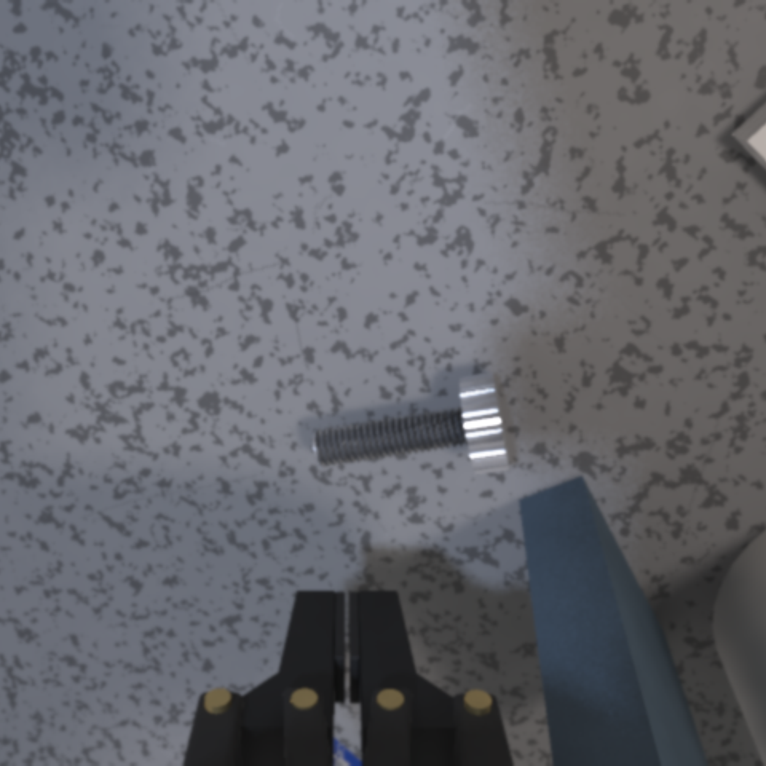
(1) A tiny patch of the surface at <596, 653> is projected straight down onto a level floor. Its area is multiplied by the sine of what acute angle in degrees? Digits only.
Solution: 0
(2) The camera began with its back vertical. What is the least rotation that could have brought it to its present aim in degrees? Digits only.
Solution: 65
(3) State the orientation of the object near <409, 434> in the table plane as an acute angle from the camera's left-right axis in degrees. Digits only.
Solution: 12
